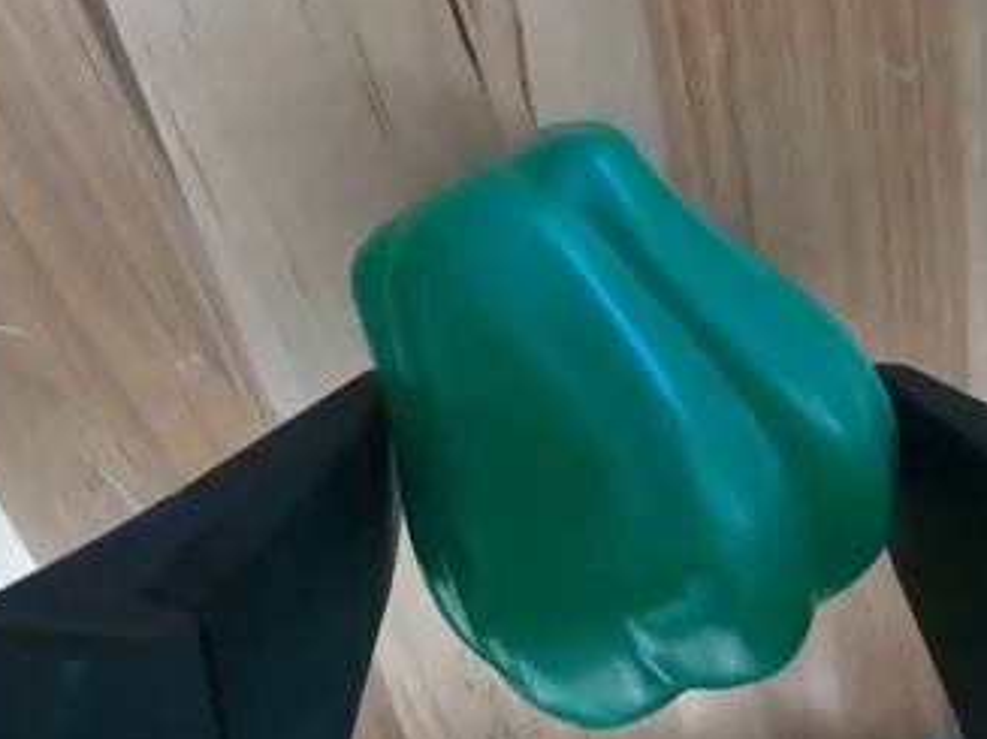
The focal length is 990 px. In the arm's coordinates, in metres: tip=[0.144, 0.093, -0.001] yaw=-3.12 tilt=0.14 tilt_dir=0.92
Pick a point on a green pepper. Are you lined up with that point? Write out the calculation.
Green pepper: at (641, 414)
Spot straight below the gripper: (652, 408)
Offset right in the picture ≈ -0.002 m
Offset up in the picture ≈ 0.014 m
Picture right, in the arm's axes = (cos(yaw), sin(yaw)) = (cos(-3.12), sin(-3.12)) = (-1.000, -0.022)
Picture up, in the arm's axes = (-sin(yaw), cos(yaw)) = (0.022, -1.000)
Move = offset right * picture right + offset up * picture up = -0.002 * (-1.000, -0.022) + 0.014 * (0.022, -1.000) = (0.002, -0.014) m
Goal = tip + move = (0.144, 0.093) + (0.002, -0.014) = (0.146, 0.079) m
Length of the move = sqrt(0.002^2 + (-0.014)^2) = 0.014 m
Lined up (within 0.02 m)? 0.014 < 0.02, so yes
